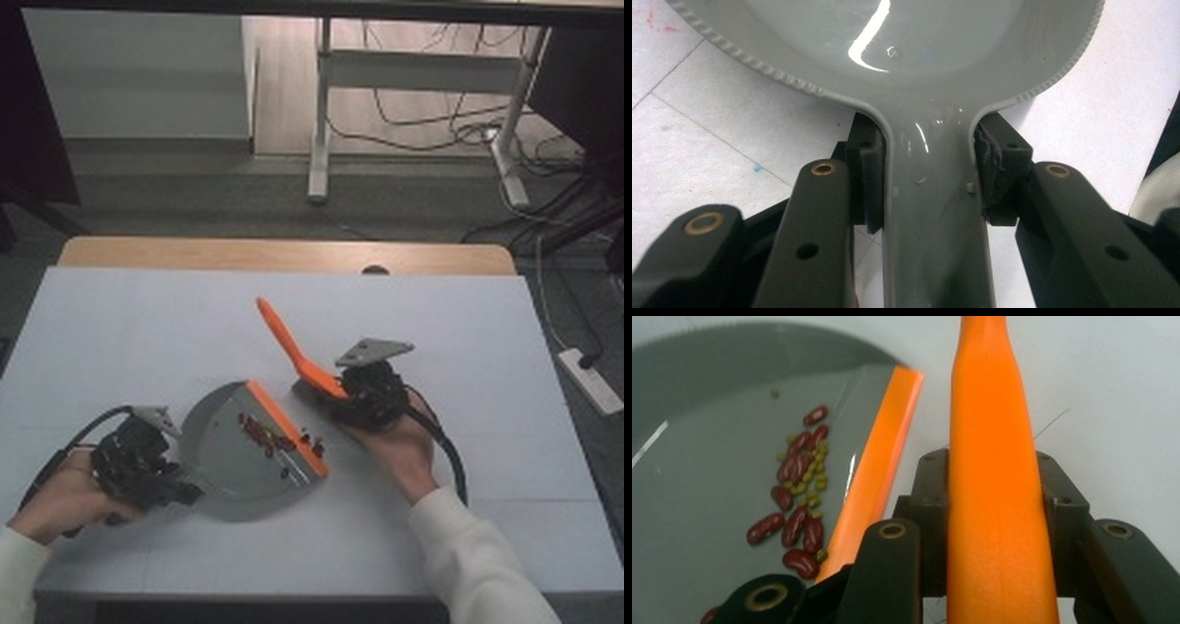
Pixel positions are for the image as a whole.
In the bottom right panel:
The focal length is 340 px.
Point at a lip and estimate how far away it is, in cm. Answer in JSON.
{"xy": [878, 466], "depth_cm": 16.2}
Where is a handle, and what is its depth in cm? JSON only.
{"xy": [995, 466], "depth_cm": 8.6}
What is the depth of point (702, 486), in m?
0.16
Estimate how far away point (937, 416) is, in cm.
18.2
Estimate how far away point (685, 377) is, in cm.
20.5
